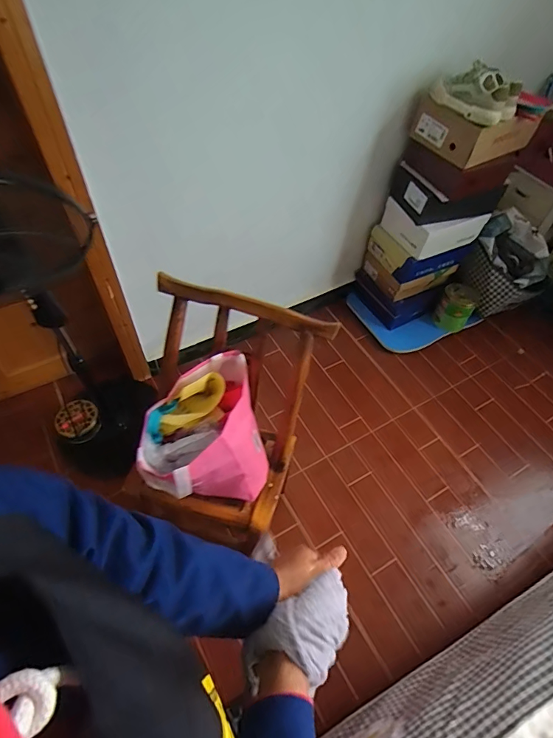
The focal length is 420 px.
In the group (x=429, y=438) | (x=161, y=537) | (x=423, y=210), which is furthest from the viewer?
(x=429, y=438)

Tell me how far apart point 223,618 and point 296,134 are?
99.7 centimetres

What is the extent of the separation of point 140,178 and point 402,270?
98.2 cm

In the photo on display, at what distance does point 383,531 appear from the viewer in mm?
1290

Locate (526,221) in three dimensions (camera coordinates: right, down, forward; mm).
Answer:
(955, -561, 1593)

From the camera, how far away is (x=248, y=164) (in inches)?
37.19

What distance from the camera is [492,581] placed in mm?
1223

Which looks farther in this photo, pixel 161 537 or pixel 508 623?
pixel 508 623

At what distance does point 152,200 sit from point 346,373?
948 millimetres

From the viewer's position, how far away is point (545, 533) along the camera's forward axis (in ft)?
4.41

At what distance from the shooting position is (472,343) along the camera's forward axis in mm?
1750

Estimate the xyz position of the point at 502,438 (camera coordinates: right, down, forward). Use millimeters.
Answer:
(813, 251, 1503)

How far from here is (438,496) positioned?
4.488 feet

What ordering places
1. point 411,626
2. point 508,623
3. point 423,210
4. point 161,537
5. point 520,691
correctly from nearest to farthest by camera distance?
point 161,537
point 520,691
point 508,623
point 411,626
point 423,210

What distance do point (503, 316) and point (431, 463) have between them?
851mm

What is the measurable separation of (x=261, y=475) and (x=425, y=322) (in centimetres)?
112.6

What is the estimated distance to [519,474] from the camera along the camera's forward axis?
142.8 cm

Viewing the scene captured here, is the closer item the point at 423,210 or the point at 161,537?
the point at 161,537

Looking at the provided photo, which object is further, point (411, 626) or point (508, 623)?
point (411, 626)

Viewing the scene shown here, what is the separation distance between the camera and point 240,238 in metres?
1.23

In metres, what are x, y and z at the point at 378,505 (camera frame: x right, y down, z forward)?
(0.327, 0.438, 1.339)

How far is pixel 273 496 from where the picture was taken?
102.5cm

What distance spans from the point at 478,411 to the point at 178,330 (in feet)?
3.87
